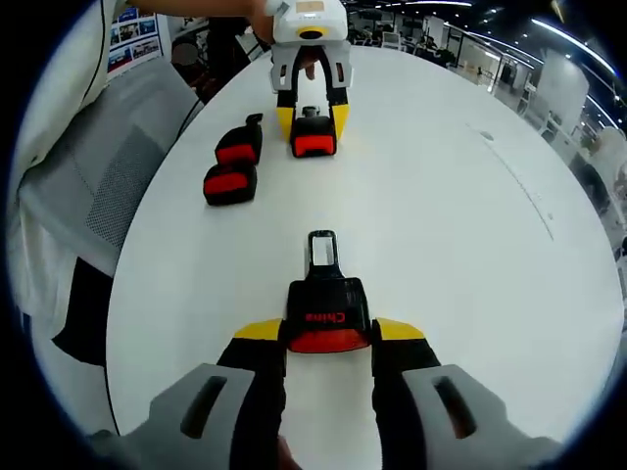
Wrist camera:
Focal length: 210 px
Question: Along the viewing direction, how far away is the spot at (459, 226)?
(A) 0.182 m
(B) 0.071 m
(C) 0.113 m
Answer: A

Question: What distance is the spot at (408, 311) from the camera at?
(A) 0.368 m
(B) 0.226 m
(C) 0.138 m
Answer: C

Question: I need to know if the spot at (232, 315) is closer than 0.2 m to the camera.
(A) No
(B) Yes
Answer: B

